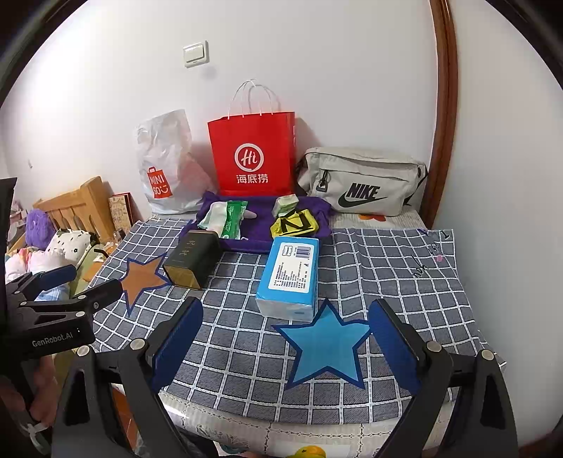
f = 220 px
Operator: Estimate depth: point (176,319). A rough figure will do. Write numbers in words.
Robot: Nine centimetres
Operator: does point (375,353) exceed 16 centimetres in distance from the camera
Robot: Yes
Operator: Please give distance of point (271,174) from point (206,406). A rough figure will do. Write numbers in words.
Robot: Fifty-seven centimetres
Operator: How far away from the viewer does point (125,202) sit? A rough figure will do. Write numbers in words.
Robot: Eighty-one centimetres
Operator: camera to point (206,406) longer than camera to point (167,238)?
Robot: No
